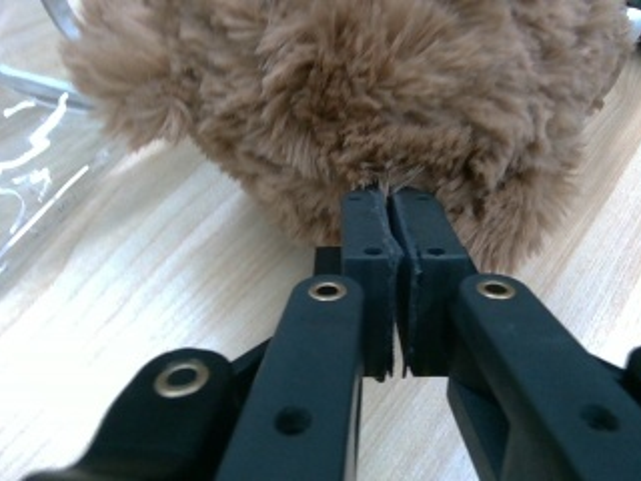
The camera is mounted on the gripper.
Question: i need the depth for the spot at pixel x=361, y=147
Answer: Its depth is about 10.6 cm.

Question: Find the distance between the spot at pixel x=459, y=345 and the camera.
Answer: Roughly 7.9 cm.

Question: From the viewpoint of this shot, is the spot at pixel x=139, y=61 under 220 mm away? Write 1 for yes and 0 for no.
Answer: 1

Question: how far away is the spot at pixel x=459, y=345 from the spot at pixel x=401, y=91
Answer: Roughly 5.8 cm.

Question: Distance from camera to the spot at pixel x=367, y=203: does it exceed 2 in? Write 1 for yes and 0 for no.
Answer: 1

